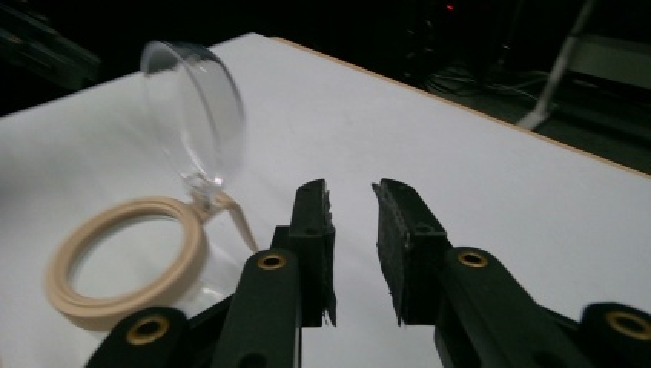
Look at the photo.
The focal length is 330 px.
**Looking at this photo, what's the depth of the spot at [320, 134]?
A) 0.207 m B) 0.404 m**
B

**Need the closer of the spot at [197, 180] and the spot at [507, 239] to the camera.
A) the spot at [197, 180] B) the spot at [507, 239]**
A

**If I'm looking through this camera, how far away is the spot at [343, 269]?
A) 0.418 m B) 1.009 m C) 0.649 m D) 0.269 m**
D

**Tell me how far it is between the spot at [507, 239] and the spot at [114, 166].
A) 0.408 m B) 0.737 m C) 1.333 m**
A

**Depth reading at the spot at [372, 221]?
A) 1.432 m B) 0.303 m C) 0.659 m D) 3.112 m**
B

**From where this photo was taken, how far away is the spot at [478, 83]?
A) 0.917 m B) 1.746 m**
B

